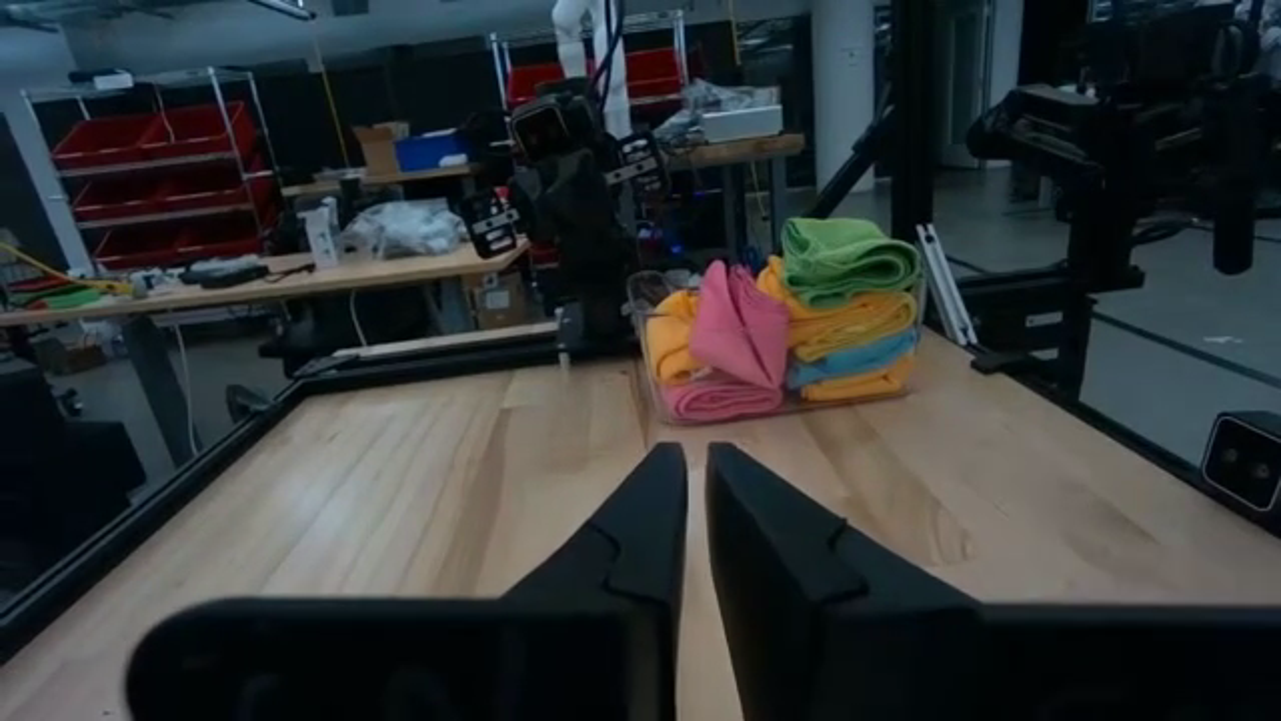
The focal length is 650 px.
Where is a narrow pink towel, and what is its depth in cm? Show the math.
Pixel: (741, 321)
Endpoints: (696, 313), (787, 336)
Apparent size = √((787 − 696)² + (336 − 313)²) = 94 px
Real size ≈ 8.4 cm
Depth = focal length × real size / apparent size = 650 × 8.4 / 94 = 58.1 cm
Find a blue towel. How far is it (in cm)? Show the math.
Pixel: (865, 359)
Endpoints: (787, 376), (915, 344)
Apparent size = √((915 − 787)² + (376 − 344)²) = 132 px
Real size ≈ 11.2 cm
Depth = focal length × real size / apparent size = 650 × 11.2 / 132 = 55.2 cm
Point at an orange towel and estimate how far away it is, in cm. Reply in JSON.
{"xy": [669, 327], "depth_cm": 59.9}
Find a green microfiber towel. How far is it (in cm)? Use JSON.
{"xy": [843, 261], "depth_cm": 52.6}
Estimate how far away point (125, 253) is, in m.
3.785
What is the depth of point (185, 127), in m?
3.879
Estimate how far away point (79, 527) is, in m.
1.945
